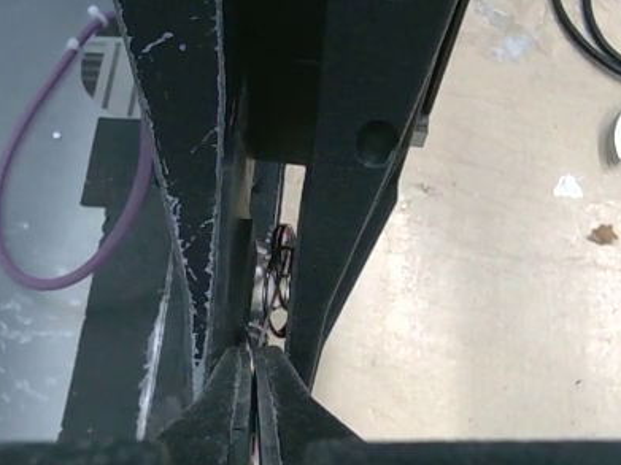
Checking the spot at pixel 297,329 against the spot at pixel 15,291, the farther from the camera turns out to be the spot at pixel 15,291.
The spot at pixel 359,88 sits 12 cm from the camera.
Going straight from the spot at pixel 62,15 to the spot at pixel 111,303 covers 23 cm.
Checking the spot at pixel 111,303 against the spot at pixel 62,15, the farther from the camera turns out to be the spot at pixel 62,15.
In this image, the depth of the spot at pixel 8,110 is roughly 48 cm.
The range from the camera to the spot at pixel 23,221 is 44 cm.
